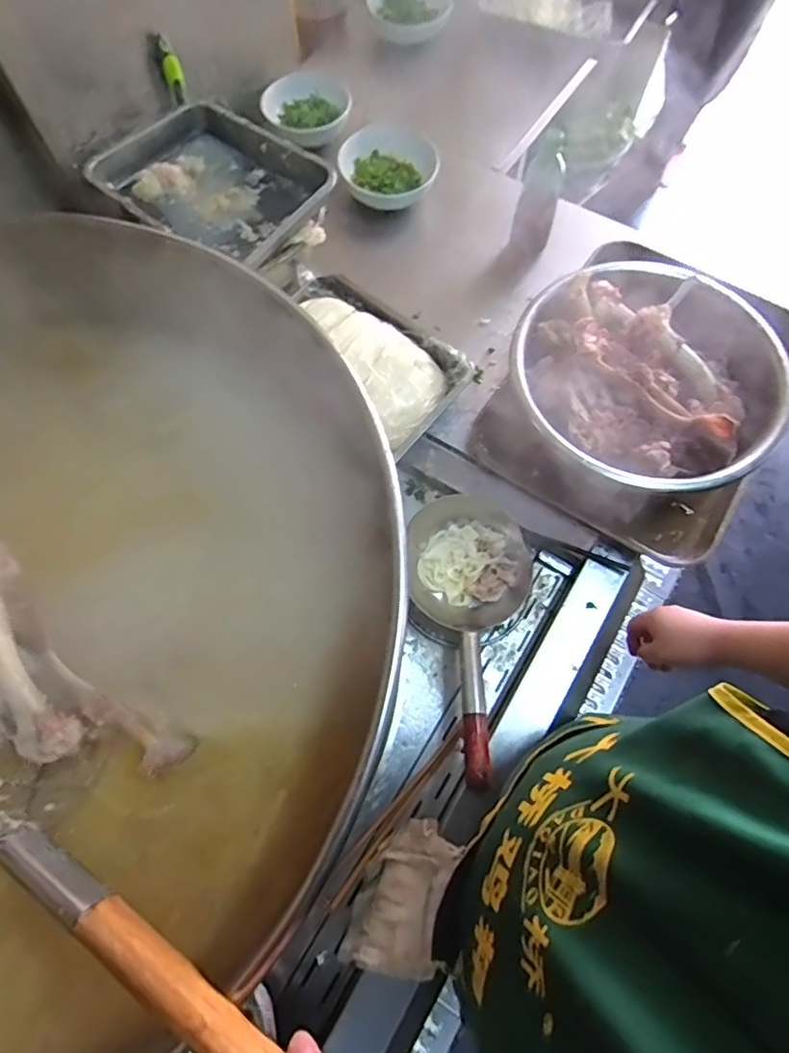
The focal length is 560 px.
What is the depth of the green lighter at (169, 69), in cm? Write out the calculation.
Opposite edges: (160, 34), (179, 105)
Physical size ≈ 12.5 cm
Size in pixels = √((179 − 160)² + (105 − 34)²) = 73 px
Depth = focal length × physical size ÷ size in pixels = 560 × 12.5 ÷ 73 = 95.9 cm
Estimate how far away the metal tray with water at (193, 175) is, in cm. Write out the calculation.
Opposite edges: (122, 139), (301, 228)
Physical size ≈ 32.4 cm
Size in pixels = √((301 − 122)² + (228 − 139)²) = 200 px
Depth = focal length × physical size ÷ size in pixels = 560 × 32.4 ÷ 200 = 90.7 cm
